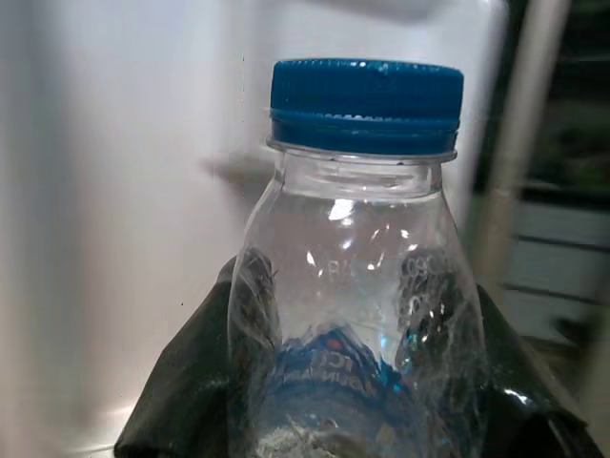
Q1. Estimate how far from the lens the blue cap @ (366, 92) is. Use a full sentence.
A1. In camera coordinates, the blue cap @ (366, 92) has a depth of 0.057 meters.

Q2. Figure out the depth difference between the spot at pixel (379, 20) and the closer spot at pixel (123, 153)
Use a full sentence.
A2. The camera's distance to the spot at pixel (379, 20) is greater than its distance to the spot at pixel (123, 153) by 0.034 meters.

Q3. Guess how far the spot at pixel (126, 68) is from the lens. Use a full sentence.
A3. In this image, the depth of the spot at pixel (126, 68) is roughly 0.205 meters.

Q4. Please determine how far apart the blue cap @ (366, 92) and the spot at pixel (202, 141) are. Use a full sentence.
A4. The distance of the blue cap @ (366, 92) from the spot at pixel (202, 141) is about 0.194 meters.

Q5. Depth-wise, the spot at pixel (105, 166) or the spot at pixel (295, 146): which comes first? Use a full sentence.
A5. In the comparison between the spot at pixel (105, 166) and the spot at pixel (295, 146), the closer to the camera is the spot at pixel (295, 146).

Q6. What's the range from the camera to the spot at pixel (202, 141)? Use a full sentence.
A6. The picture puts the spot at pixel (202, 141) at a depth of 0.235 meters.

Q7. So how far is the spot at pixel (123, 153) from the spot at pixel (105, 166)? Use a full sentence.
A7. The vector from the spot at pixel (123, 153) to the spot at pixel (105, 166) has a length of 0.012 meters.

